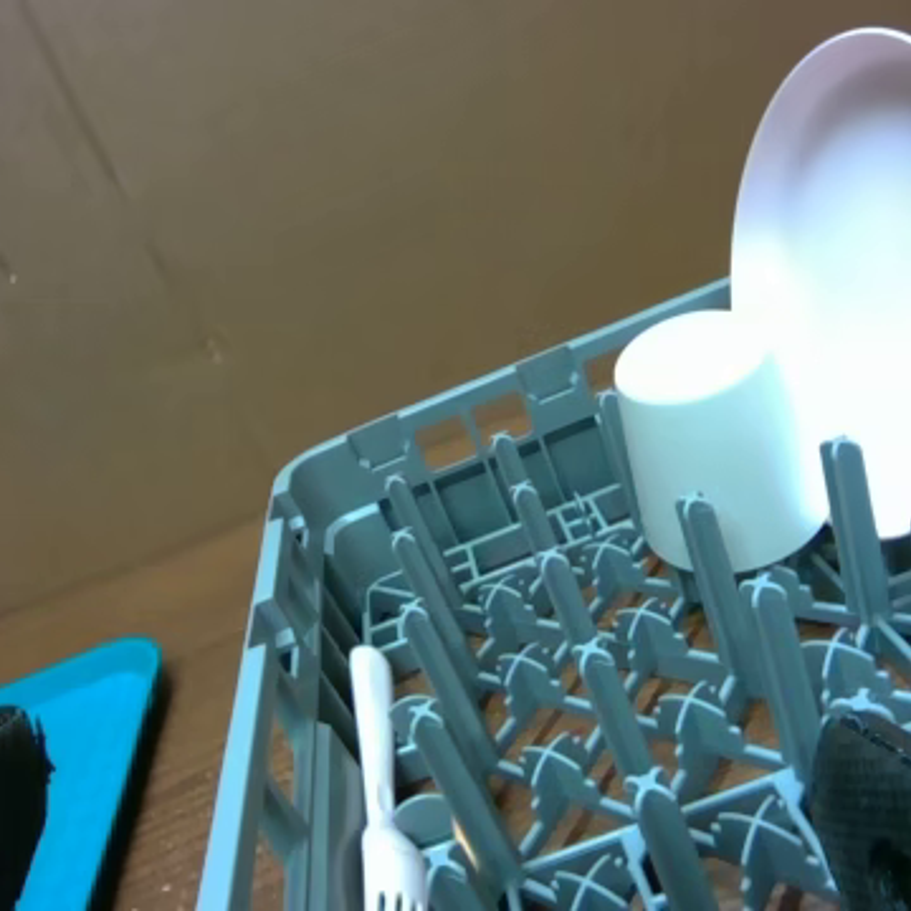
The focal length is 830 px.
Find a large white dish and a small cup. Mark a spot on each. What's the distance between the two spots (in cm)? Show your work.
Large white dish: at (894, 218), depth ≈ 30.1 cm
Small cup: at (719, 441), depth ≈ 29.5 cm
Offset across the image ≈ 10.6 cm
Depth offset = 30.1 − 29.5 = 0.6 cm
Distance = √(offset across the image² + depth offset²) = √(10.6² + 0.6²) = 10.6 cm
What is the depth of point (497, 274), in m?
0.575
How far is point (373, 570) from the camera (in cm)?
44.9
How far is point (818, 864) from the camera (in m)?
0.228
